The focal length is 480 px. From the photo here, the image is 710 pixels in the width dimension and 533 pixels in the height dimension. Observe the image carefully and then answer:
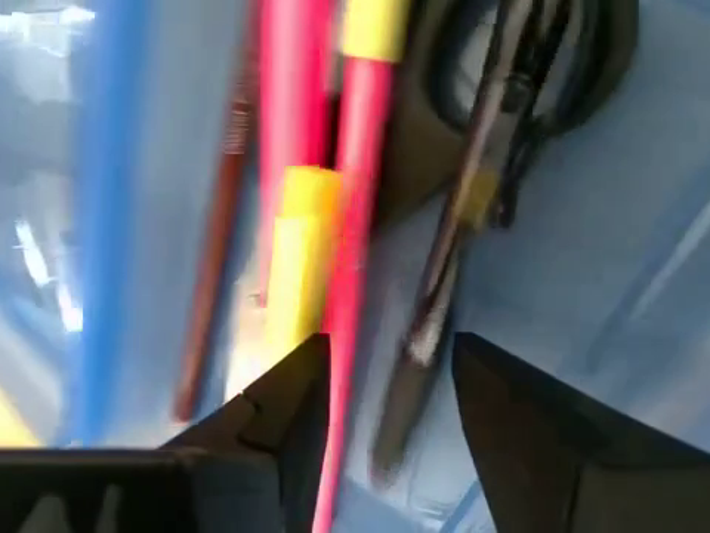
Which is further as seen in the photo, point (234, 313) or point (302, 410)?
point (234, 313)

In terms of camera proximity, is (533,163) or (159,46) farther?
(159,46)

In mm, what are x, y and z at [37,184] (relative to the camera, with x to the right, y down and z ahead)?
(-115, -30, 170)

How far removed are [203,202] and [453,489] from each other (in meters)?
0.110

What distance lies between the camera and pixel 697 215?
8.7cm

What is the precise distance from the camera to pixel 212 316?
0.496 ft

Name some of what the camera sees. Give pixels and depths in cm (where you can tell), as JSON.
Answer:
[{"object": "pink pen", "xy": [340, 385]}, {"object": "yellow pencil", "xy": [299, 252], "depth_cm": 9.6}]

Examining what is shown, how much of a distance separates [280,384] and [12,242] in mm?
175

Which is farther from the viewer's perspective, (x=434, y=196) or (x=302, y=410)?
(x=434, y=196)

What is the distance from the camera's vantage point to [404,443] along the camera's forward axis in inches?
5.16

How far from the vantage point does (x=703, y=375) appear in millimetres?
96

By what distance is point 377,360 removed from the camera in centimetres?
13.0

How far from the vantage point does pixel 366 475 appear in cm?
14.9

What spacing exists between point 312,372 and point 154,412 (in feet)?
0.453

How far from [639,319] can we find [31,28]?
184mm

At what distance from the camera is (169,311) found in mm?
165

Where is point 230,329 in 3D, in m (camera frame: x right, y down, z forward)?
(-0.040, 0.020, 0.152)

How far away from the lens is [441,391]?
125mm
